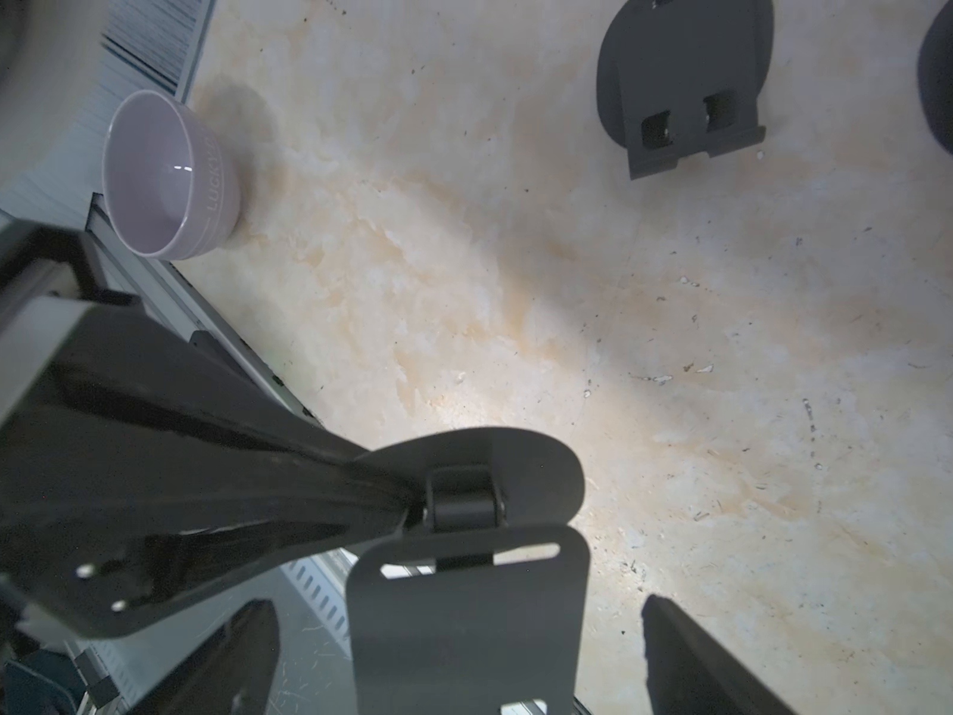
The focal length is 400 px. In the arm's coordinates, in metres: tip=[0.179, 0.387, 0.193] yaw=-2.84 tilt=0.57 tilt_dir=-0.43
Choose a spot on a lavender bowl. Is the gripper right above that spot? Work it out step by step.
Lavender bowl: pixel (168, 173)
Spot straight below the gripper: (584, 438)
Offset right in the picture: about -0.354 m
Offset up in the picture: about 0.194 m
Picture right, in the arm's axes = (cos(yaw), sin(yaw)) = (cos(-2.84), sin(-2.84)) = (-0.955, -0.297)
Picture up, in the arm's axes = (-sin(yaw), cos(yaw)) = (0.297, -0.955)
Move = offset right * picture right + offset up * picture up = -0.354 * (-0.955, -0.297) + 0.194 * (0.297, -0.955) = (0.396, -0.080) m
Goal = tip + move = (0.179, 0.387) + (0.396, -0.080) = (0.575, 0.307) m
Distance to move = sqrt(0.396^2 + (-0.080)^2) = 0.404 m
Lined up (within 0.02 m)? 0.404 >= 0.02, so no
